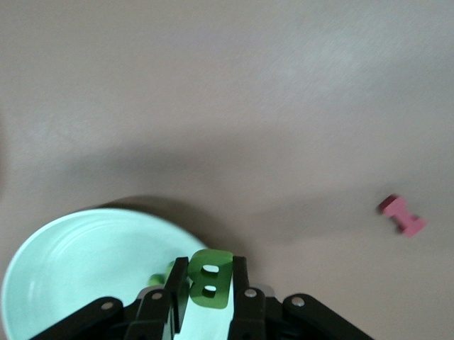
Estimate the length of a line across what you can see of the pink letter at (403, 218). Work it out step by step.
Actual size ≈ 3.5 cm
Edge pixels: (384, 199), (418, 232)
Apparent size = √((418 - 384)² + (232 - 199)²) = 47 px
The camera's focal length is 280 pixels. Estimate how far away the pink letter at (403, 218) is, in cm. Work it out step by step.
Depth = focal length · actual size / apparent size = 280 · 3.5 / 47 = 20.9 cm
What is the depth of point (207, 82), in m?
0.202
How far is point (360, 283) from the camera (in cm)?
22.6
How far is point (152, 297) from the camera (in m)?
0.115
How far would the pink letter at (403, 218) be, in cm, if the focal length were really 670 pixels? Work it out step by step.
Depth = focal length · actual size / apparent size = 670 · 3.5 / 47 = 49.9 cm
